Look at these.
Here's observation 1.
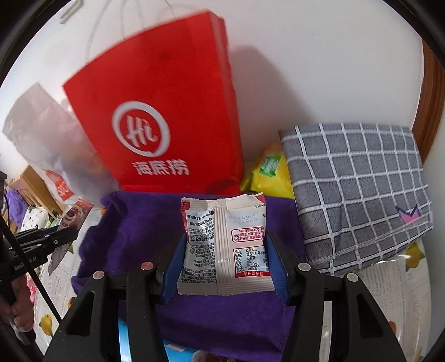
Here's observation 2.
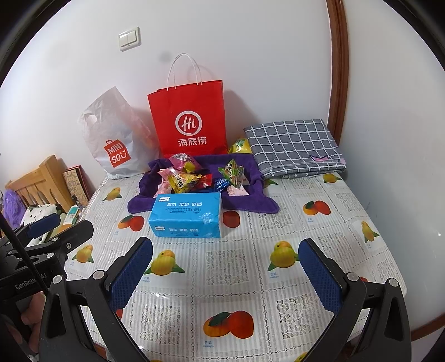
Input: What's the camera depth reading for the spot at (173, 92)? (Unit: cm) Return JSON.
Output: {"answer_cm": 42.4}
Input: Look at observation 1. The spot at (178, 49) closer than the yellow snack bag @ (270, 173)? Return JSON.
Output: {"answer": true}
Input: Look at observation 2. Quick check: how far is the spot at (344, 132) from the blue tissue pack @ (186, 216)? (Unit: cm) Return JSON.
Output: {"answer_cm": 69.3}
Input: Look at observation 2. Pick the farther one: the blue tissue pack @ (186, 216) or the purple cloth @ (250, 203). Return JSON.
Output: {"answer": "purple cloth"}
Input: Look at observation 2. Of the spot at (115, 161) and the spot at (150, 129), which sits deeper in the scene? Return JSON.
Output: {"answer": "spot at (150, 129)"}
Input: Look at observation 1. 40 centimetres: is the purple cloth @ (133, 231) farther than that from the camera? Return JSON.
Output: {"answer": false}
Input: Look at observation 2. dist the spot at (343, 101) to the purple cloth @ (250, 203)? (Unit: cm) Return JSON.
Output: {"answer_cm": 58.4}
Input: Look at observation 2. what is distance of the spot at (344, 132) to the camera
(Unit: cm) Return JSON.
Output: {"answer_cm": 57.0}
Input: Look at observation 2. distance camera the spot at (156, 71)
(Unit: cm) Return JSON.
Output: {"answer_cm": 47.5}
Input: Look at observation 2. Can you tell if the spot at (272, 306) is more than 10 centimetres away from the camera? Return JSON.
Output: {"answer": true}
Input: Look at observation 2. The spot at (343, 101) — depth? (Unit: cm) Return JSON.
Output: {"answer_cm": 50.7}
